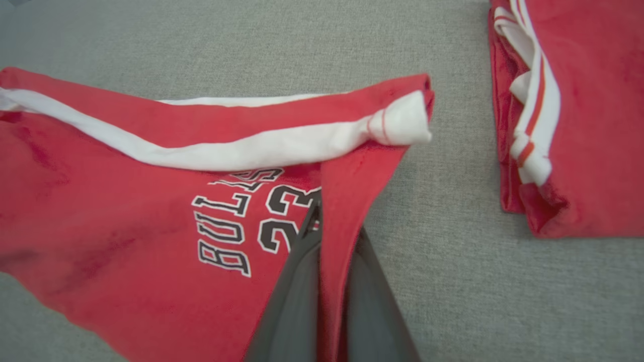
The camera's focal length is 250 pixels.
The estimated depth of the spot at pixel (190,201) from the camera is 144 mm.
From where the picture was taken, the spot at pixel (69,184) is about 163 mm away.
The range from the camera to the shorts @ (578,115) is 119 mm.
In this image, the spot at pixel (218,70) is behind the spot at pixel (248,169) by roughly 55 mm.
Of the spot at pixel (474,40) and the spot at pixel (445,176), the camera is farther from the spot at pixel (474,40).
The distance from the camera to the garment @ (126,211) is 144 mm.
